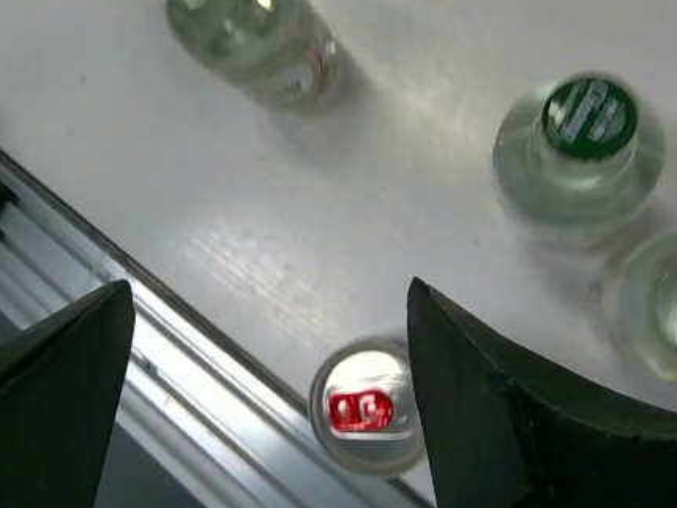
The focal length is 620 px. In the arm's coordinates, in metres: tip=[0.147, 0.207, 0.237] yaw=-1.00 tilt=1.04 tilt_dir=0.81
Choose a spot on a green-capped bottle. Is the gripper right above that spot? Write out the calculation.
Green-capped bottle: pixel (579, 149)
Spot straight below the gripper: (433, 297)
Error right in the picture ~ 0.073 m
Error up in the picture ~ 0.046 m
Picture right, in the arm's axes = (cos(yaw), sin(yaw)) = (cos(-1.00), sin(-1.00)) = (0.540, -0.841)
Picture up, in the arm's axes = (-sin(yaw), cos(yaw)) = (0.841, 0.540)
Move = error right * picture right + error up * picture up = 0.073 * (0.540, -0.841) + 0.046 * (0.841, 0.540) = (0.078, -0.037) m
New position = tip + move = (0.147, 0.207) + (0.078, -0.037) = (0.225, 0.170) m
Distance to move = sqrt(0.078**2 + (-0.037)**2) = 0.086 m
Lined up (within 0.02 m)? 0.086 >= 0.02, so no
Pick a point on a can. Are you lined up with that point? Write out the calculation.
Can: pixel (362, 401)
Spot straight below the gripper: (433, 297)
Error right in the picture ~ -0.005 m
Error up in the picture ~ -0.039 m
Picture right, in the arm's axes = (cos(yaw), sin(yaw)) = (cos(-1.00), sin(-1.00)) = (0.540, -0.841)
Picture up, in the arm's axes = (-sin(yaw), cos(yaw)) = (0.841, 0.540)
Move = error right * picture right + error up * picture up = -0.005 * (0.540, -0.841) + (-0.039) * (0.841, 0.540) = (-0.035, -0.017) m
New position = tip + move = (0.147, 0.207) + (-0.035, -0.017) = (0.112, 0.190) m
Distance to move = sqrt((-0.035)**2 + (-0.017)**2) = 0.039 m
Lined up (within 0.02 m)? 0.039 >= 0.02, so no
